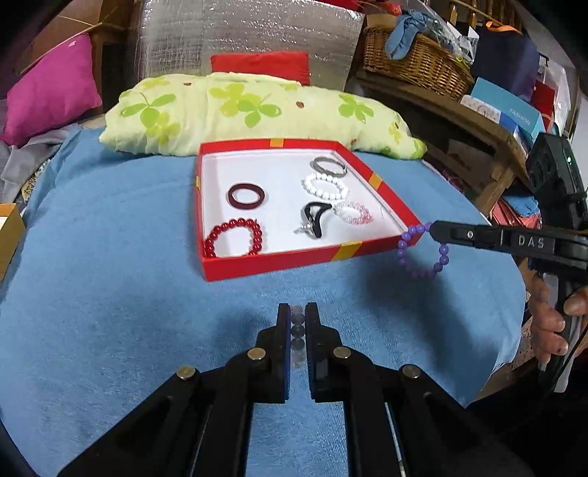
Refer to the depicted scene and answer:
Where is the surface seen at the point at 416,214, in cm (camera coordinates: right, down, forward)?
(20.9, -6.4, 34.1)

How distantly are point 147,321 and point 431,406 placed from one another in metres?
0.196

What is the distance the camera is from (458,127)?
0.486m

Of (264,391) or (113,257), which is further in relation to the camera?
(113,257)

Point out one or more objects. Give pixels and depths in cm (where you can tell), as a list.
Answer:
- purple bracelet (423, 253)
- red tray (294, 257): 20.2 cm

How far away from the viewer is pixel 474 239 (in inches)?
5.53

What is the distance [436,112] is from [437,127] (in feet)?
1.079

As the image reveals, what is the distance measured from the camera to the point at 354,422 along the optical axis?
0.155 feet

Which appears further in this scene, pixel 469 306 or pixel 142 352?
pixel 469 306

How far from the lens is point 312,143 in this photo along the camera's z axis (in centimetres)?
39.8

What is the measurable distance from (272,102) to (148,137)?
250 millimetres

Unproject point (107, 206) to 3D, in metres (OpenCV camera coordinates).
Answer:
(-0.268, -0.065, 0.236)

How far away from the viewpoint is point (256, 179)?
1.021 ft

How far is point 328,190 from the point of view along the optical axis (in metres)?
0.320

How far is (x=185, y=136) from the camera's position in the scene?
333 millimetres

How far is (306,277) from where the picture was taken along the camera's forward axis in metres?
0.214

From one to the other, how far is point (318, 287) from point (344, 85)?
1.057 metres

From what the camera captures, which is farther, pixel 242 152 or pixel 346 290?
pixel 242 152
